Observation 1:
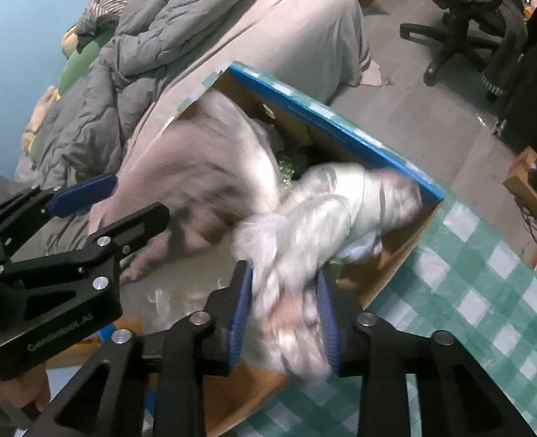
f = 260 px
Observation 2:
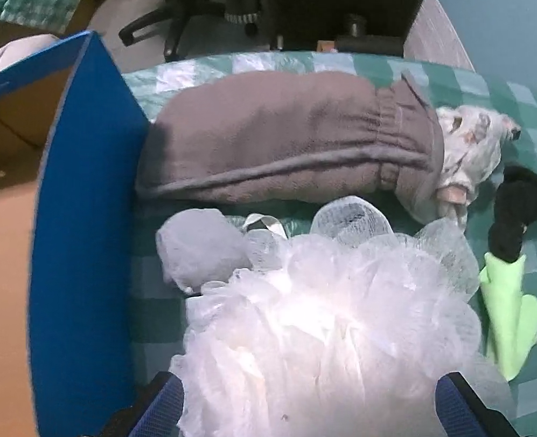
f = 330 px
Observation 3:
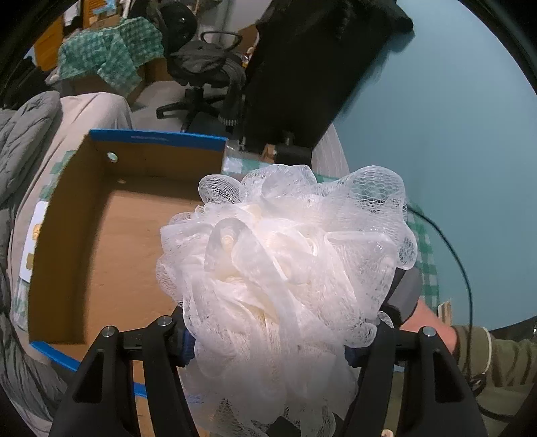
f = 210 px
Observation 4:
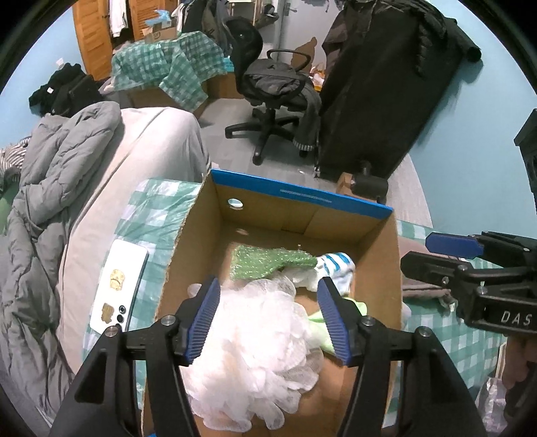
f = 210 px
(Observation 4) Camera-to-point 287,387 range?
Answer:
14.7 centimetres.
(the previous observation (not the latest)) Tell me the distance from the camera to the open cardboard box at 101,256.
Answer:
23.3 centimetres.
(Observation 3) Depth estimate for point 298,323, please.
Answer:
7.5 centimetres.
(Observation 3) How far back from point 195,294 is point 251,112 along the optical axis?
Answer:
91.3 centimetres.
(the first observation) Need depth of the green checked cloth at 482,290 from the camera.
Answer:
19.7 centimetres.
